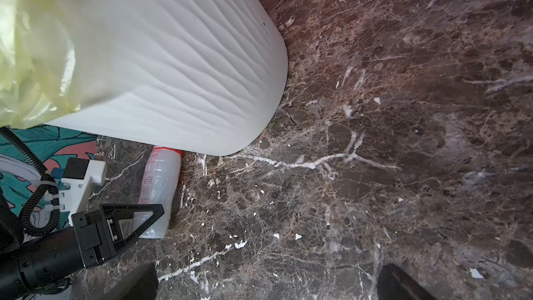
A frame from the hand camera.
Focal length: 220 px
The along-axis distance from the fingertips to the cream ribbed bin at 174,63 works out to 12.5 cm.
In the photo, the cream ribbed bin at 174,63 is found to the left of the gripper.
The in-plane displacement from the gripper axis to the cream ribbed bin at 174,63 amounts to 7.5 cm to the left and 6.4 cm up.
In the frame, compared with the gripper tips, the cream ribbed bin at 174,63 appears higher.
